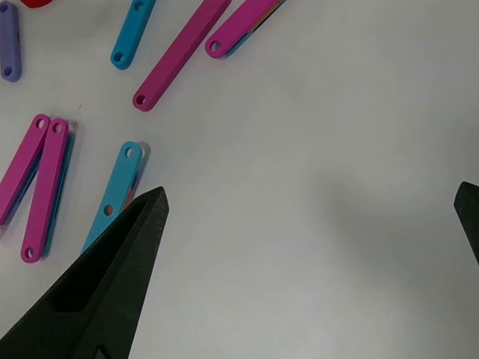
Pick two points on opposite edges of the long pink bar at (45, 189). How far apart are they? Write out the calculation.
Physical size ≈ 12.8 cm
Edge pixels: (29, 262), (61, 119)
Size in pixels = √((61 − 29)² + (262 − 119)²) = 147 px
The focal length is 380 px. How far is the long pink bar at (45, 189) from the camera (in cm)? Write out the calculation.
Distance from the camera = focal length × physical size / size in pixels = 380 × 12.8 / 147 = 33.1 cm
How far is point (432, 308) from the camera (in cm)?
24.8
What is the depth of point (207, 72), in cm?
31.7
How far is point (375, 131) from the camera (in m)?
0.276
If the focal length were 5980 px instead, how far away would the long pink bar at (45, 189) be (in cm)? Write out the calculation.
Distance from the camera = focal length × physical size / size in pixels = 5980 × 12.8 / 147 = 520.7 cm
